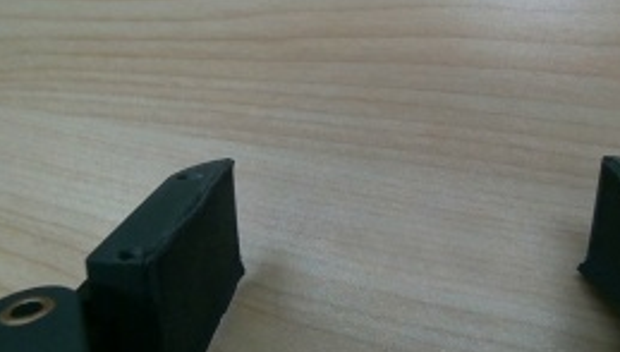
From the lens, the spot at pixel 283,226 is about 119mm away.
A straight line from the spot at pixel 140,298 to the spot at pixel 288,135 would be 69mm long.
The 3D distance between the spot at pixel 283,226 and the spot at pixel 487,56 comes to 68mm.
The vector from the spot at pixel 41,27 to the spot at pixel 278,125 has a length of 85mm.
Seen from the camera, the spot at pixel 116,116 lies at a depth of 143mm.
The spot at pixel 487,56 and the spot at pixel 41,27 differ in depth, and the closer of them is the spot at pixel 487,56.
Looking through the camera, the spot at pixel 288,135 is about 130mm away.
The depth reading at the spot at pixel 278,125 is 132mm.
